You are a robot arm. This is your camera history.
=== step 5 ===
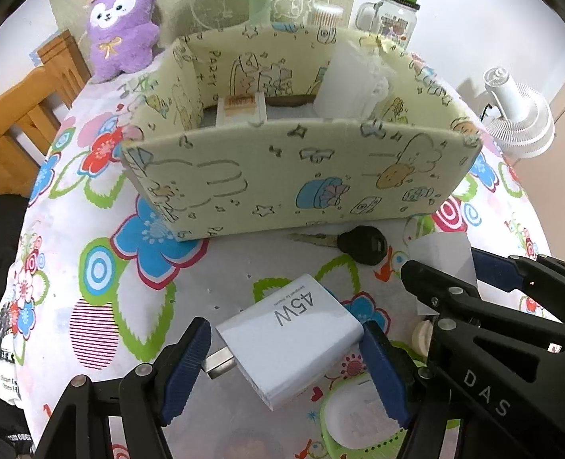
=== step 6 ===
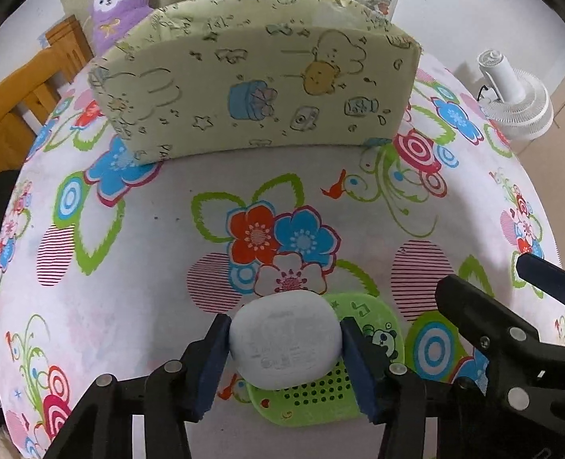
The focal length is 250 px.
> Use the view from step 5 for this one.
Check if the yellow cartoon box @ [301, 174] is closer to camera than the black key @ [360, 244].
Yes
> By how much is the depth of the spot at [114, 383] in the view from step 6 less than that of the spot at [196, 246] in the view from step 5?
4.5 inches
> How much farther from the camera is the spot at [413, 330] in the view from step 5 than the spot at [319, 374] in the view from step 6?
2.3 inches
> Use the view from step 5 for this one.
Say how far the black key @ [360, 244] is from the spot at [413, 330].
3.1 inches
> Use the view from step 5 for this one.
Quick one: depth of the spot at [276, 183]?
4.7 inches
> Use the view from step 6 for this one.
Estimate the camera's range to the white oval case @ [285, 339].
3.8 inches
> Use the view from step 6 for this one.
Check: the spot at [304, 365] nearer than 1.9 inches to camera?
No
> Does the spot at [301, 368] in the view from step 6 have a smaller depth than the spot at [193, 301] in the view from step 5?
Yes
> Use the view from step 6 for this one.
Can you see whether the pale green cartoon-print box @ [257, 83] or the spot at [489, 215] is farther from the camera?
The spot at [489, 215]
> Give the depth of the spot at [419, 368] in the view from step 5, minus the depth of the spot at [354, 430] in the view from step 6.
-1.6 inches
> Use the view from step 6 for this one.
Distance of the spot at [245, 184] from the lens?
6.5 inches
